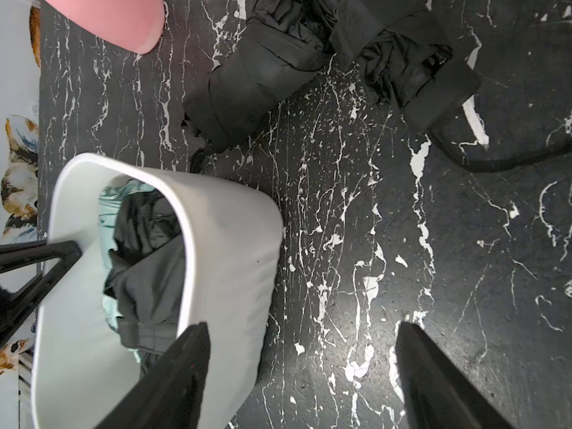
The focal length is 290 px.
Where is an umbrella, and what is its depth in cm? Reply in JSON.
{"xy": [282, 49], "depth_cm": 23.7}
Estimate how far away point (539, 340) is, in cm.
20.0
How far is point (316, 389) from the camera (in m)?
0.28
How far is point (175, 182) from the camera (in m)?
0.19
